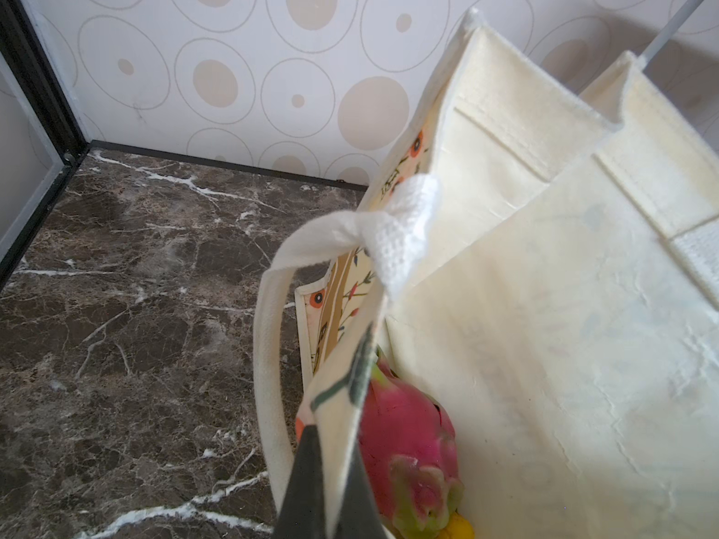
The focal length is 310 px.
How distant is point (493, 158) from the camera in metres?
0.15

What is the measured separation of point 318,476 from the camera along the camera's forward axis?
66mm

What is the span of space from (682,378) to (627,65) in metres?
0.15

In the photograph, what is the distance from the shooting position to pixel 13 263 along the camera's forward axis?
295 mm

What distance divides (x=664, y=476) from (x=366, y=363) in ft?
0.77

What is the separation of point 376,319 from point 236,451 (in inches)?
10.72

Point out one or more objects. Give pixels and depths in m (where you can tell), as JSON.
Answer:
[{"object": "grocery bag", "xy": [557, 348], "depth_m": 0.226}, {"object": "white handle", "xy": [266, 326]}]

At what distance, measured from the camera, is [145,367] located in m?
0.28

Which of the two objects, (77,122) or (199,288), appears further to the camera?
(77,122)

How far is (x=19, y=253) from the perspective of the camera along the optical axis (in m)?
0.30

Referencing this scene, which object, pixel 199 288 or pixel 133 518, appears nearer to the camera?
pixel 133 518

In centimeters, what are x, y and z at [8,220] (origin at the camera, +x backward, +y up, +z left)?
(-34.1, 5.8, 44.3)

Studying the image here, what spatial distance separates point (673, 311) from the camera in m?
0.18

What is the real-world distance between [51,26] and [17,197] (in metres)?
0.20

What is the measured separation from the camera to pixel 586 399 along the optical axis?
22.0cm

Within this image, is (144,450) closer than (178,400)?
Yes

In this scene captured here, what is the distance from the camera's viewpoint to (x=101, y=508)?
0.734 ft

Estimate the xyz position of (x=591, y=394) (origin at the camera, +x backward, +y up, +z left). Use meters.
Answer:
(-0.217, -0.074, -0.147)
